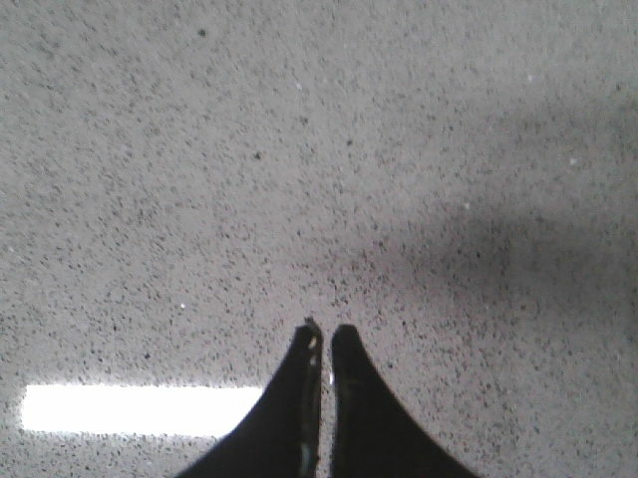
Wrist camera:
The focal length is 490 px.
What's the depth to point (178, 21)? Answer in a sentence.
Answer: Its depth is about 13.1 inches.
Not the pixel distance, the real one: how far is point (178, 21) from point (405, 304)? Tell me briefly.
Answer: About 9.4 inches, straight-line.
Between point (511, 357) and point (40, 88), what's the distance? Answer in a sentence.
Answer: I'd say 13.7 inches.
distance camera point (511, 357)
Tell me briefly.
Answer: Depth: 11.4 inches.
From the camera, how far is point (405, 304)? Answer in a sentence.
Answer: Its depth is about 11.7 inches.
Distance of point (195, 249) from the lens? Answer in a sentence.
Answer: It's roughly 12.2 inches from the lens.
